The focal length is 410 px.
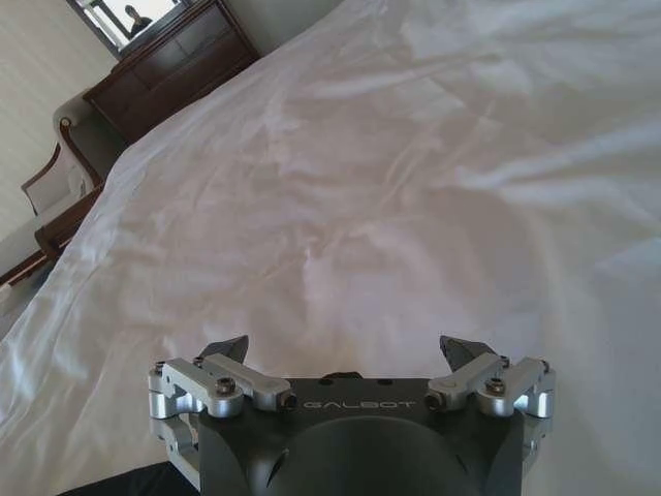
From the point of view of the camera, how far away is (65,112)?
260.8cm

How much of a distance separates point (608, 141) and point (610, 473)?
0.729 feet

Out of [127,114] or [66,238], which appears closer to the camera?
[66,238]

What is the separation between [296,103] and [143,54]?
8.192 ft

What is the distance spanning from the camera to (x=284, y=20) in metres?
3.102

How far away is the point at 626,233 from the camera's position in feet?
0.778

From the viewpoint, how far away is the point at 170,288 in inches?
21.09

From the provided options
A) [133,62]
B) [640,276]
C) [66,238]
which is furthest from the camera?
[133,62]

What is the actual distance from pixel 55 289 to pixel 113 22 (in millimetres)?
2902

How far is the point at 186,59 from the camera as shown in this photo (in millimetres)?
2736

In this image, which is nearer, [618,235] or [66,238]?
[618,235]

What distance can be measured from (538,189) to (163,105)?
10.061 feet

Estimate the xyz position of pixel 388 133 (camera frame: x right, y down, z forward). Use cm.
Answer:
(8.2, -15.3, 52.3)

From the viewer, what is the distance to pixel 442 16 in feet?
2.147

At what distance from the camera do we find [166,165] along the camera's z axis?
994 mm

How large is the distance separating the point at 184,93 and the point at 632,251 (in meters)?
3.087

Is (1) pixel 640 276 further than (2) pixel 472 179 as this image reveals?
No

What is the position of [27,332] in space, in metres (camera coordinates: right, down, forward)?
(-0.536, 0.145, 0.722)

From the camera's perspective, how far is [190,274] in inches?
21.10

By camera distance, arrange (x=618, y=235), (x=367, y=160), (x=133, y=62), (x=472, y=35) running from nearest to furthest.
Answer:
1. (x=618, y=235)
2. (x=367, y=160)
3. (x=472, y=35)
4. (x=133, y=62)

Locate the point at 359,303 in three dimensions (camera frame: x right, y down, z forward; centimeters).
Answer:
(2.8, 4.2, 33.1)

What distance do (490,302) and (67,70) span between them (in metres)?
3.781

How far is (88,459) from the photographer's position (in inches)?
14.72
